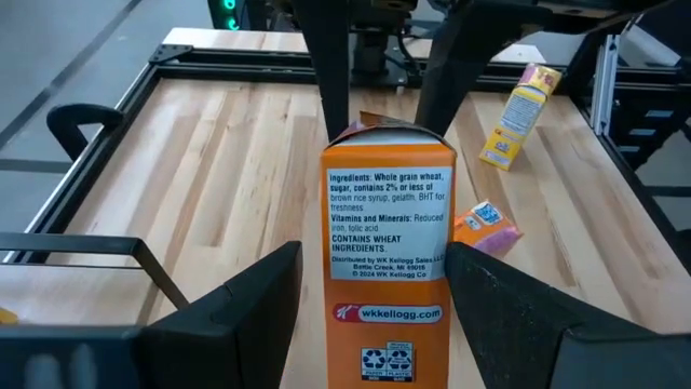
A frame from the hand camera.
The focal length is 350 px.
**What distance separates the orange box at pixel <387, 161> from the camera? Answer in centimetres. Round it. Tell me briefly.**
10 centimeters or so.

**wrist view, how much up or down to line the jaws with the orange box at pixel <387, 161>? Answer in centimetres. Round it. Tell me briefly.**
I'd say 3 centimeters up.

